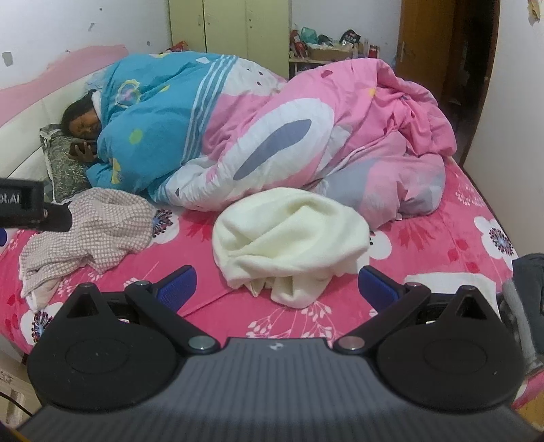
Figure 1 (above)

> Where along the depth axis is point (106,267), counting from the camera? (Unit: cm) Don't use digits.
Fifty-four centimetres.
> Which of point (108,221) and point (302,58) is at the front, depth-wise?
Point (108,221).
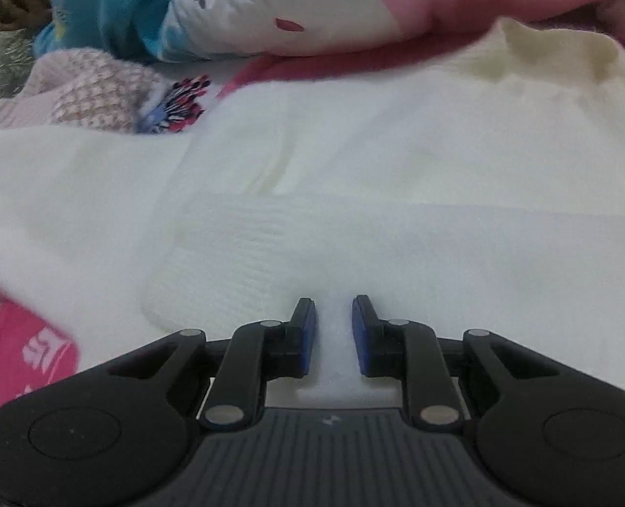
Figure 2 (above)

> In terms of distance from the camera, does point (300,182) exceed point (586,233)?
Yes.
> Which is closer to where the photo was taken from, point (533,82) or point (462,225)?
Point (462,225).
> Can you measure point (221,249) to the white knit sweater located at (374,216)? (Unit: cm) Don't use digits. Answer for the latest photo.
Six centimetres.
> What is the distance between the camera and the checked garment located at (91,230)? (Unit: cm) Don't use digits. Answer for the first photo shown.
Fifty-six centimetres.
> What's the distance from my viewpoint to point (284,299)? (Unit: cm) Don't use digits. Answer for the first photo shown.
Fifty centimetres.
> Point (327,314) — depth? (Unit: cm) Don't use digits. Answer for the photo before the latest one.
Forty-nine centimetres.
